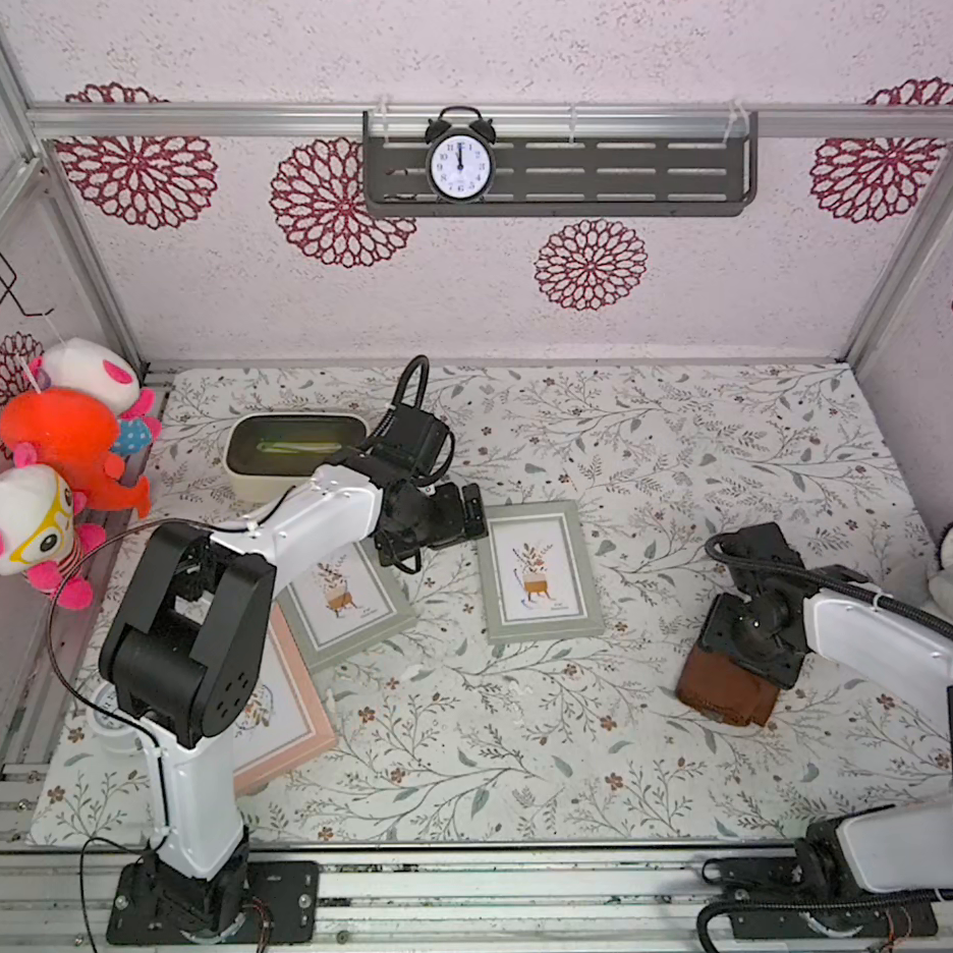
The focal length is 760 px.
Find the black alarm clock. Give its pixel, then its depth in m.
(459, 160), 0.912 m
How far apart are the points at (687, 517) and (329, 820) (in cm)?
60.0
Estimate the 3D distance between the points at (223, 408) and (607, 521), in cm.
61.4
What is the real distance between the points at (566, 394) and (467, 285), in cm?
23.2
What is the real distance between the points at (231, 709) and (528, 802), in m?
0.42
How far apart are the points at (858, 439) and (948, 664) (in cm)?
71.5
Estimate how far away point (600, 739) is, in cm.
86.3
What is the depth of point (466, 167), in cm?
91.6
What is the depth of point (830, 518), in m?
1.05
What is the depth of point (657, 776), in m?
0.84
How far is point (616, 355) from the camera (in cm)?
127.7
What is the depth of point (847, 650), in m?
0.61
